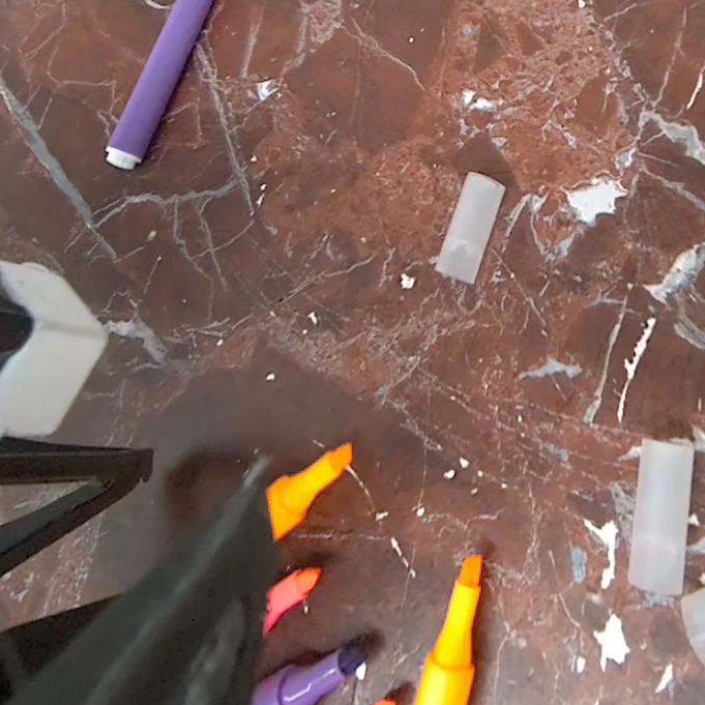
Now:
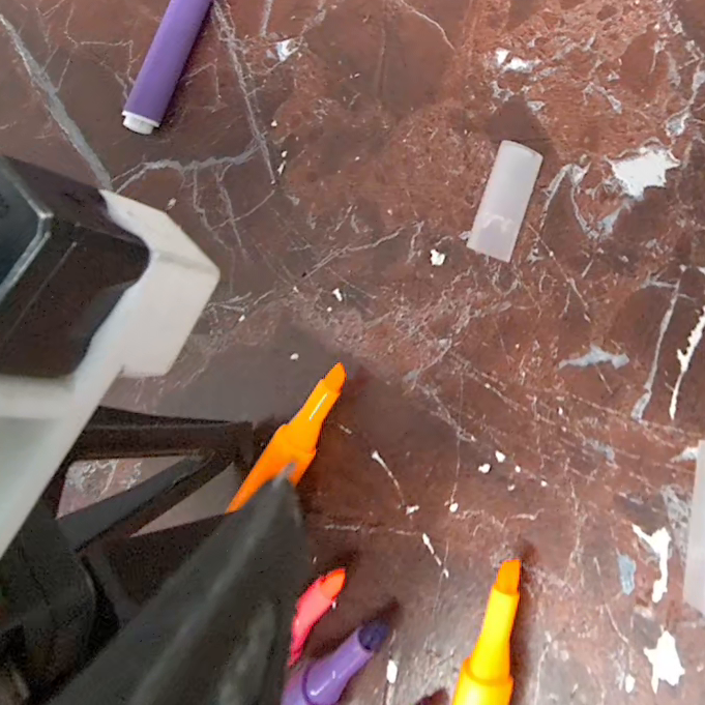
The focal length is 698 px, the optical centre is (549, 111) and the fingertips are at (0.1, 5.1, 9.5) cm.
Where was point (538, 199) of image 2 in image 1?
[500, 226]
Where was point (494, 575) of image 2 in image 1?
[457, 571]
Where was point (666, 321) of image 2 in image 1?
[614, 334]
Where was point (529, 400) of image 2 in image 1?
[491, 409]
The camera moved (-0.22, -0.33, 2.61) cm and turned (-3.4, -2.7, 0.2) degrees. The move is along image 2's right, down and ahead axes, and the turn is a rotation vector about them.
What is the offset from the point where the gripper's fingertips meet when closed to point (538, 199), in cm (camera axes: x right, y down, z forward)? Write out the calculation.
In image 1: (500, 226)
Lens distortion: small, but non-square pixels can throw off triangulation
Estimated depth: about 23.8 cm
Right of the camera: about -0.4 cm
Down from the camera: about 2.8 cm
From the fingertips = (right, down, depth) - fingertips = (-0.4, 2.8, 23.8) - (0.1, 5.1, 9.5) = (-0.5, -2.3, 14.3) cm
Between the fingers? no
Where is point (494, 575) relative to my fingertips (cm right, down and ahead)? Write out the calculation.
In image 1: (457, 571)
Lens distortion: small
Corrected for the turn = (457, 571) rotated by (3.4, 2.7, -0.2) degrees = (494, 512)
Disparity in y = 512 - 575 = -63 px
Pixels from centre = 512 - 111 = 401 px
Depth = (focal length * move down - pixels from centre * move ahead) / disparity = (698 * (-0.33) - 401 * 2.61) / (-63) = (-230.34 - 1046.61) / (-63) = -1276.95 / (-63) = 20.3 cm
Right of the camera: about -1.6 cm
Down from the camera: about 12.6 cm
From the fingertips = (right, down, depth) - fingertips = (-1.6, 12.6, 20.3) - (0.1, 5.1, 9.5) = (-1.7, 7.5, 10.8) cm
Between the fingers? no
